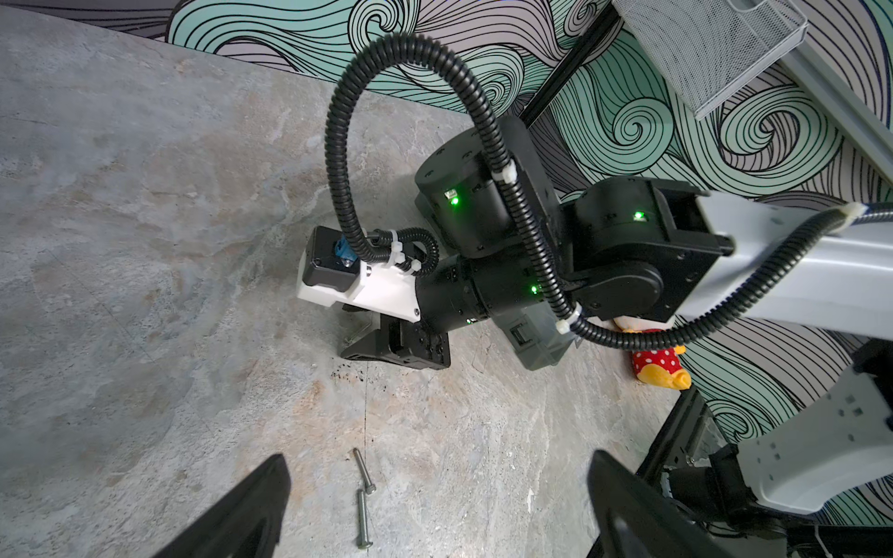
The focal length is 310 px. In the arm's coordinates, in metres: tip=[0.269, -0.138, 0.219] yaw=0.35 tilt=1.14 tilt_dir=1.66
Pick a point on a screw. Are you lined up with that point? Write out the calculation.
Screw: pixel (364, 471)
Going straight down, the gripper lands at: (307, 494)
Gap right in the image ~ 0.044 m
Gap up in the image ~ 0.017 m
Image right, in the arm's axes = (cos(yaw), sin(yaw)) = (cos(0.35), sin(0.35)) = (0.939, 0.343)
Image up, in the arm's axes = (-sin(yaw), cos(yaw)) = (-0.343, 0.939)
Move = gap right * image right + gap up * image up = 0.044 * (0.939, 0.343) + 0.017 * (-0.343, 0.939) = (0.035, 0.031) m
Target = tip + move = (0.269, -0.138) + (0.035, 0.031) = (0.304, -0.107) m
Length of the move = sqrt(0.035**2 + 0.031**2) = 0.047 m
Lined up (within 0.02 m)? 0.047 >= 0.02, so no
